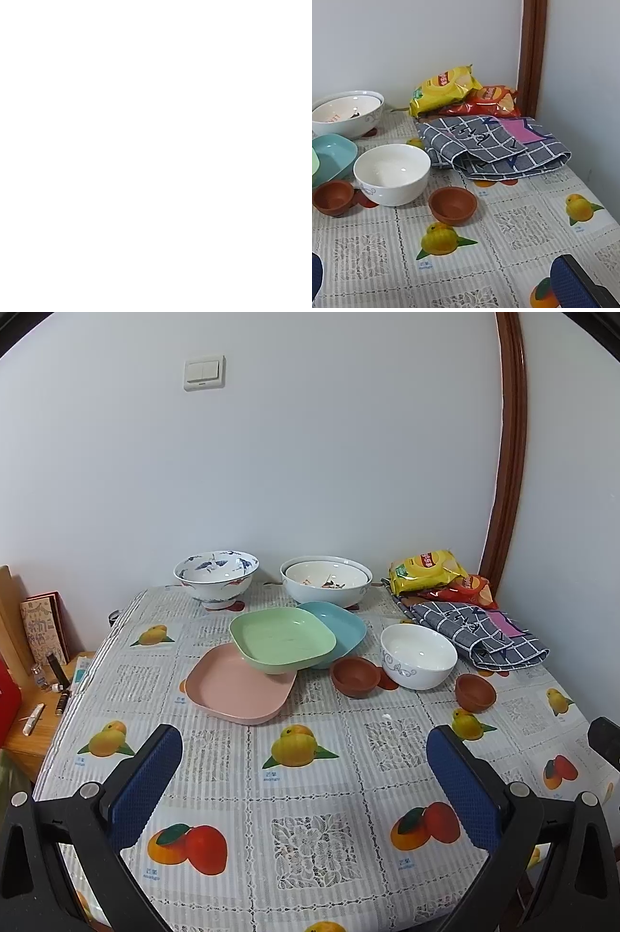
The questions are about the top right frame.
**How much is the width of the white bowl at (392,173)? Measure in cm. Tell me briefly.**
roughly 11.7 centimeters

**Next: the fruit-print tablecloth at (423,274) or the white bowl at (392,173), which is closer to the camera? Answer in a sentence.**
The closer one is the fruit-print tablecloth.

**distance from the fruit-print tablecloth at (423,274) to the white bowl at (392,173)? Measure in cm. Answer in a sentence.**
I'd say 19.7 centimeters.

